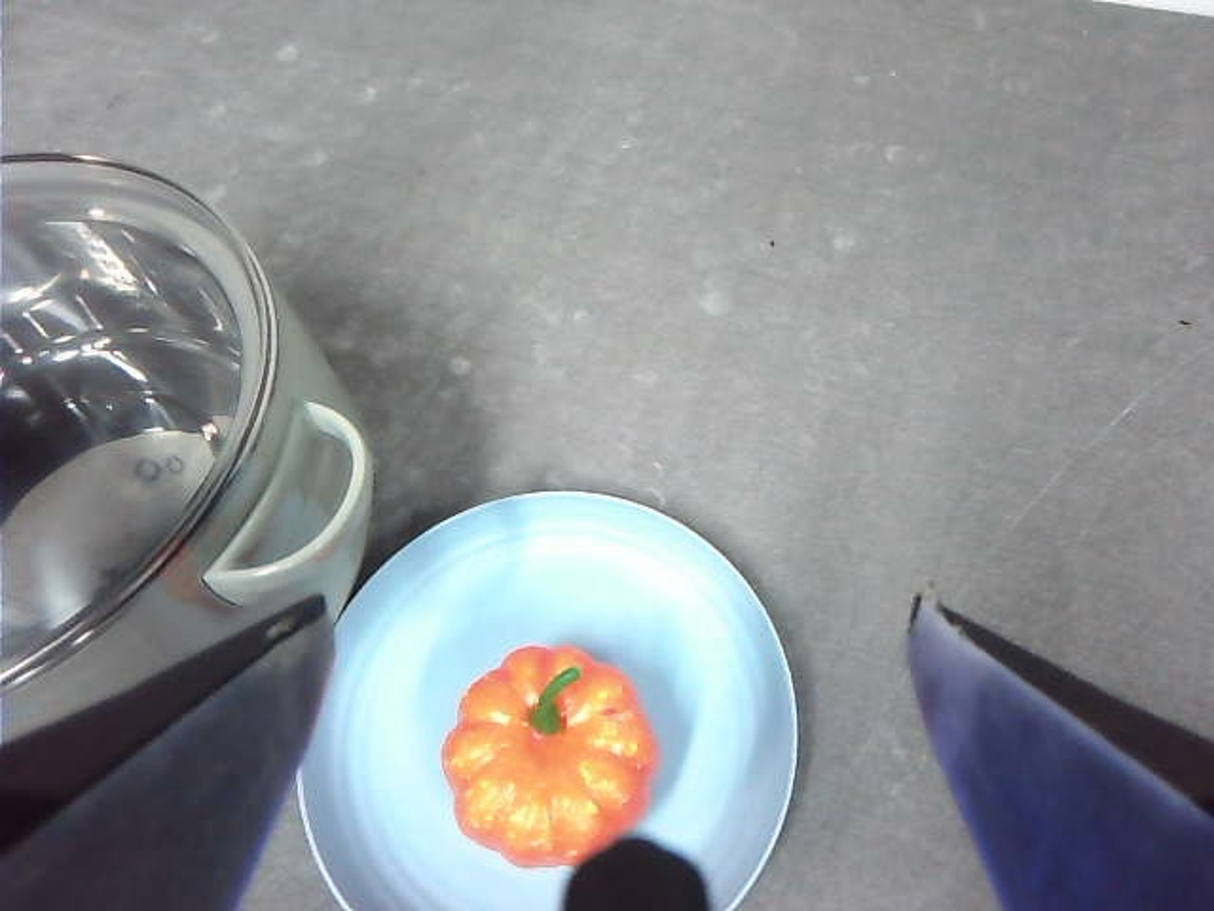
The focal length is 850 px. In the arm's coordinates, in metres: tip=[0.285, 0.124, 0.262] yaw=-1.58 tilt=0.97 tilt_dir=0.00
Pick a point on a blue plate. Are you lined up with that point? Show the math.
Blue plate: pixel (723, 629)
Going straight down, the gripper lands at: (618, 868)
Gap right in the picture: about 0.045 m
Gap up in the picture: about 0.093 m
Picture right, in the arm's axes = (cos(yaw), sin(yaw)) = (cos(-1.58), sin(-1.58)) = (-0.009, -1.000)
Picture up, in the arm's axes = (-sin(yaw), cos(yaw)) = (1.000, -0.009)
Move = gap right * picture right + gap up * picture up = 0.045 * (-0.009, -1.000) + 0.093 * (1.000, -0.009) = (0.093, -0.046) m
Goal = tip + move = (0.285, 0.124) + (0.093, -0.046) = (0.378, 0.078) m
Length of the move = sqrt(0.093^2 + (-0.046)^2) = 0.104 m
Lined up (within 0.02 m)? 0.104 >= 0.02, so no
